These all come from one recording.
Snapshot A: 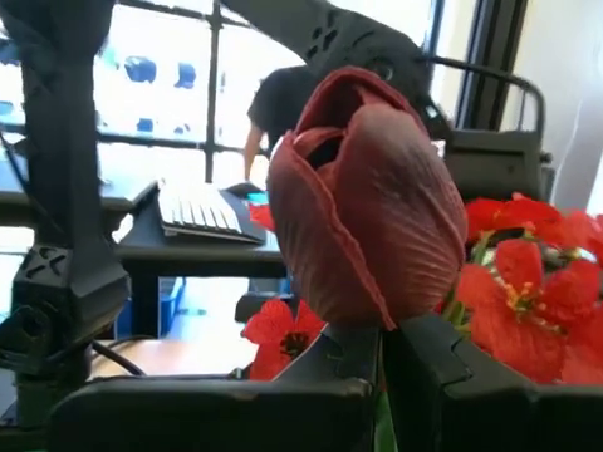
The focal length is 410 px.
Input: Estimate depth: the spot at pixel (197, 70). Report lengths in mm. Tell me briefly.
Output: About 2800 millimetres.
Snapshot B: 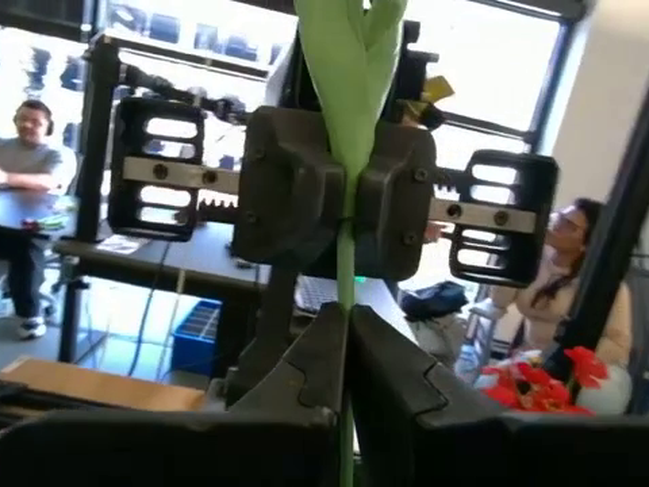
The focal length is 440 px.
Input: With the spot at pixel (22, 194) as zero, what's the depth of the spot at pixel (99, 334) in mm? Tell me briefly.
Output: by 345 millimetres
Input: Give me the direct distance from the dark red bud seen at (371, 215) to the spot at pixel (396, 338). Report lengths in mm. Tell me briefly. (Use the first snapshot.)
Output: 25 millimetres or so.
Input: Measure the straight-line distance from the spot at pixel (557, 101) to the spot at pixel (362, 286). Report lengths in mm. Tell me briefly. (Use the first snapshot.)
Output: 3173 millimetres
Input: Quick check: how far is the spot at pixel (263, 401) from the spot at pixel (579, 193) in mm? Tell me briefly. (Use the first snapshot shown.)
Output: Close to 3355 millimetres.
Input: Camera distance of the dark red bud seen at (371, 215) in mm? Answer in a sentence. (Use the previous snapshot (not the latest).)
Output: I'd say 78 millimetres.
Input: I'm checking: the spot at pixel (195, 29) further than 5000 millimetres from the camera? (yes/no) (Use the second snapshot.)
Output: no
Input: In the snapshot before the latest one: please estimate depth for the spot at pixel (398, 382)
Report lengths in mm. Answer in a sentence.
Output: It's roughly 79 millimetres from the lens.
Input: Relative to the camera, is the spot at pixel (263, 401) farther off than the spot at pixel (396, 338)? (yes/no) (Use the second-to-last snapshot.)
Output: no
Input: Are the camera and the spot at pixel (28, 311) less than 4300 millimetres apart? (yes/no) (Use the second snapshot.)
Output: yes
